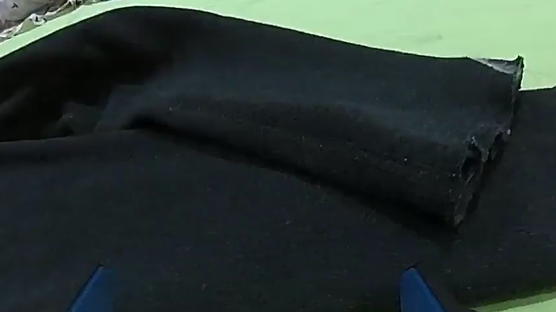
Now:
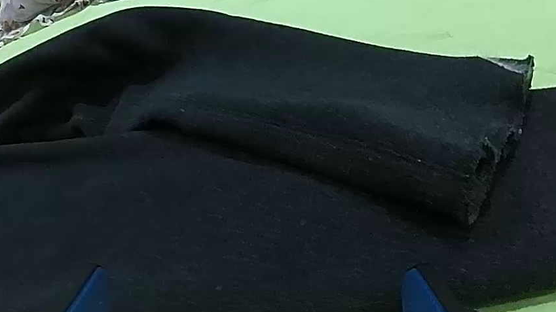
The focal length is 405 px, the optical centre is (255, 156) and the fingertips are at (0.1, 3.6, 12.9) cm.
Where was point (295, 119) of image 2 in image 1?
[285, 119]
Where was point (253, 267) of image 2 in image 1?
[240, 267]
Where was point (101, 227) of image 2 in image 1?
[90, 226]
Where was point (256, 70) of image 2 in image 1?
[246, 70]
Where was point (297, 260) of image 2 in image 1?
[285, 260]
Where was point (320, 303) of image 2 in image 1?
[307, 303]
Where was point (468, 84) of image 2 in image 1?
[457, 85]
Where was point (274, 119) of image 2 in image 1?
[264, 119]
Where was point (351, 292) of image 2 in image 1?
[338, 293]
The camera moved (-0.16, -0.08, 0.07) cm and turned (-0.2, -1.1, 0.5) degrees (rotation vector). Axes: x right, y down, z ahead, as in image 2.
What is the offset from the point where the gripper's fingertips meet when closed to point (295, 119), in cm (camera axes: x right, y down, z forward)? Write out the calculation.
Same point in image 1: (285, 119)
Lens distortion: small
Corrected for the turn = (285, 119) rotated by (0.2, 1.1, -0.5) degrees = (293, 117)
Shift in x = 293 - 295 = -2 px, too small to triangulate
Estimated depth: about 17.7 cm
Right of the camera = (x - centre x) * depth / focal length = (295 - 255) * 17.7 / 405 = 1.7 cm
Down from the camera = (y - centre y) * depth / focal length = (119 - 156) * 17.7 / 405 = -1.6 cm
From the fingertips = (right, down, depth) - fingertips = (1.7, -1.6, 17.7) - (0.1, 3.6, 12.9) = (1.6, -5.2, 4.8) cm
Between the fingers? no
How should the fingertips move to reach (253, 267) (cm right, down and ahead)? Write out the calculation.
Same point in image 1: (240, 267)
Lens distortion: small
Corrected for the turn = (240, 267) rotated by (0.2, 1.1, -0.5) degrees = (249, 266)
Shift in x = 249 - 253 = -4 px, too small to triangulate
Estimated depth: about 15.1 cm
Right of the camera: about -0.1 cm
Down from the camera: about 4.3 cm
From the fingertips = (right, down, depth) - fingertips = (-0.1, 4.3, 15.1) - (0.1, 3.6, 12.9) = (-0.2, 0.7, 2.2) cm
Between the fingers? no
